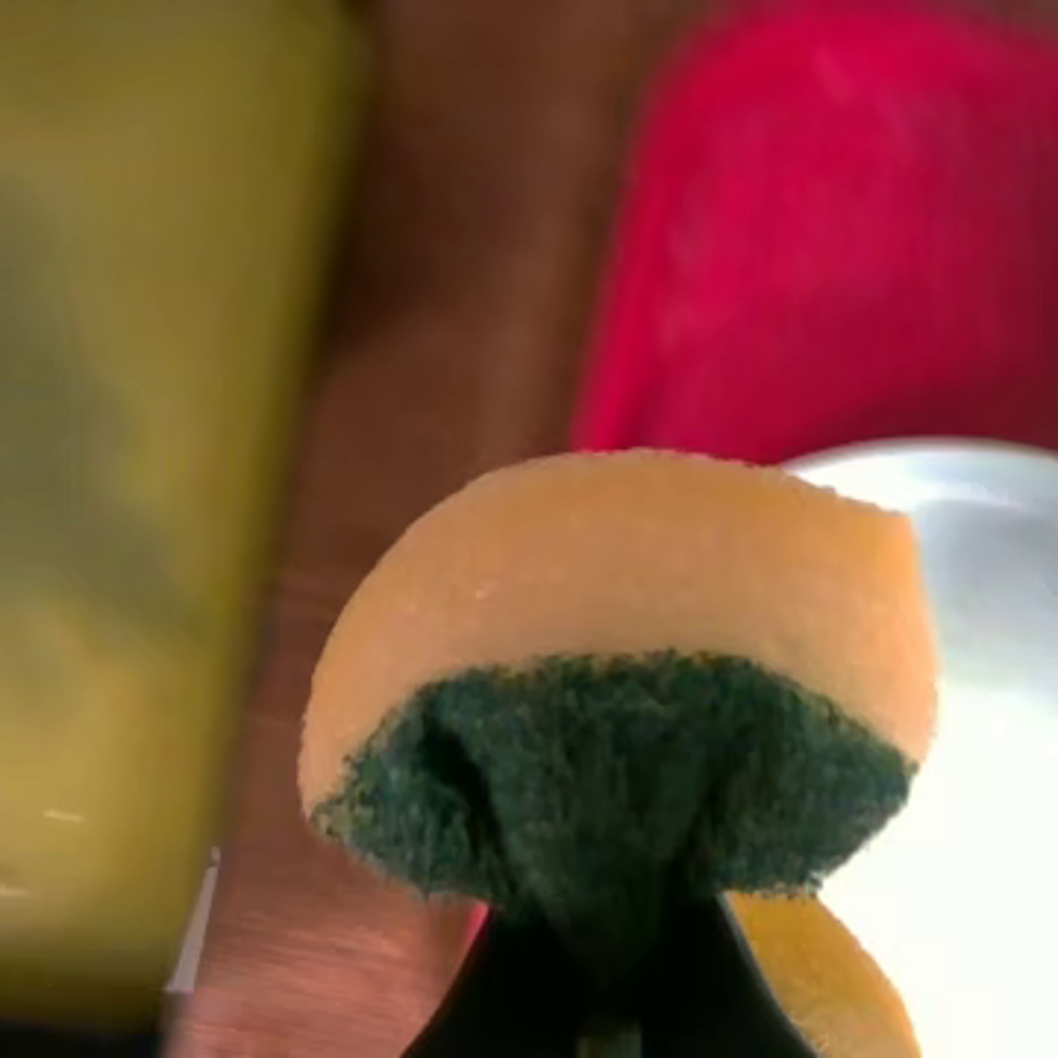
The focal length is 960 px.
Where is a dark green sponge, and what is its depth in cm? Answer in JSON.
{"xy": [580, 792], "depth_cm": 7.1}
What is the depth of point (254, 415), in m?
0.225
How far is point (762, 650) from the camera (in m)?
0.069
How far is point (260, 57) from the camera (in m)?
0.221
